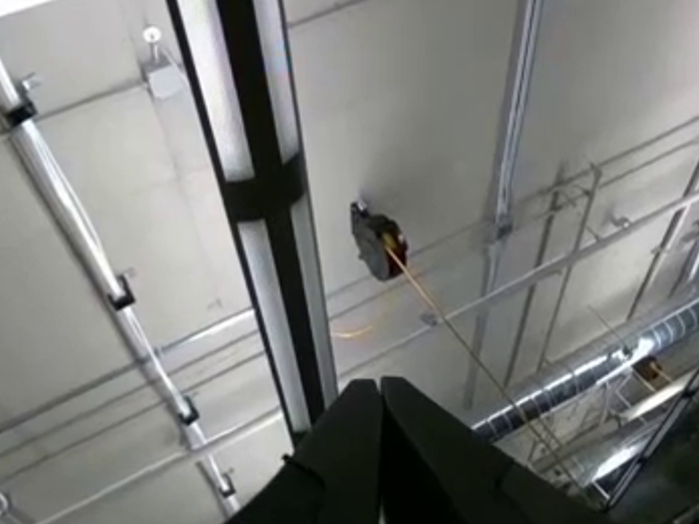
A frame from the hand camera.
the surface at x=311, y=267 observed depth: 1.69 m
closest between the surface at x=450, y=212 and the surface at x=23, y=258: the surface at x=23, y=258
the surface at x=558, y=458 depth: 5.03 m
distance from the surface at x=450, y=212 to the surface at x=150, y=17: 1.72 m
